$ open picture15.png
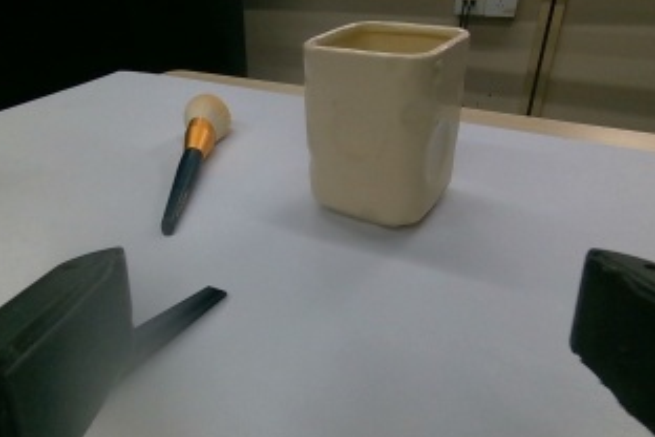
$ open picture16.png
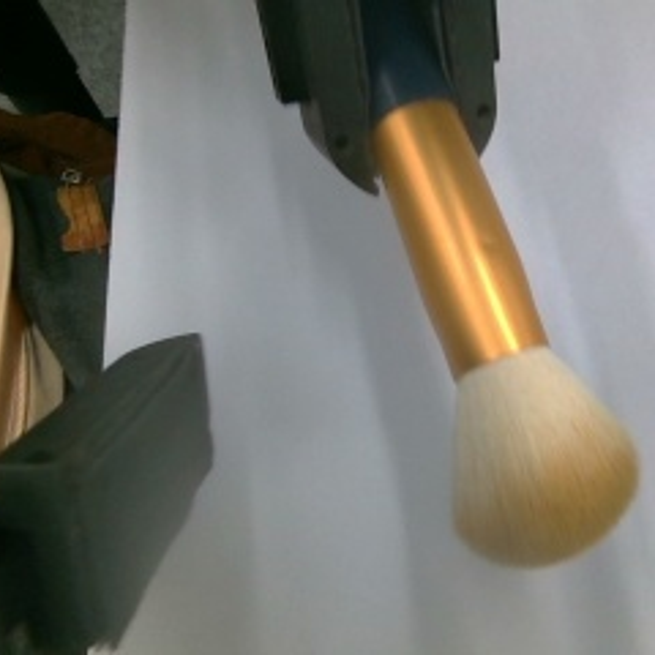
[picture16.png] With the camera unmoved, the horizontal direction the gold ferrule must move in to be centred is left.
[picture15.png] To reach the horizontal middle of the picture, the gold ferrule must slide right.
